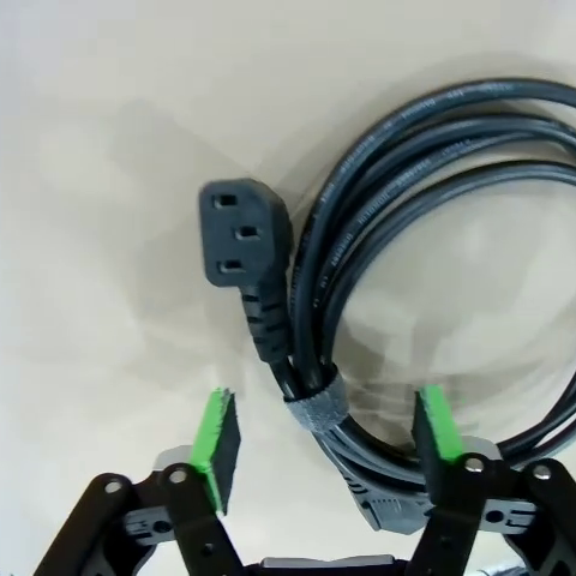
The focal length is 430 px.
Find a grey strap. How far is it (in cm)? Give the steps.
Position in the image: (313, 402)
Edges: (297, 422), (346, 395)
Size in pixels = sqrt((346 - 297)^2 + (422 - 395)^2) = 56 px
True size: about 1.7 cm
Distance from the camera = focal length * true size / size in pixels = 430 * 1.7 / 56 = 13.1 cm
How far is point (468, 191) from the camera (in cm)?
12.0
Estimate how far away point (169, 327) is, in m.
0.142
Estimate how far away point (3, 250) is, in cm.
11.9
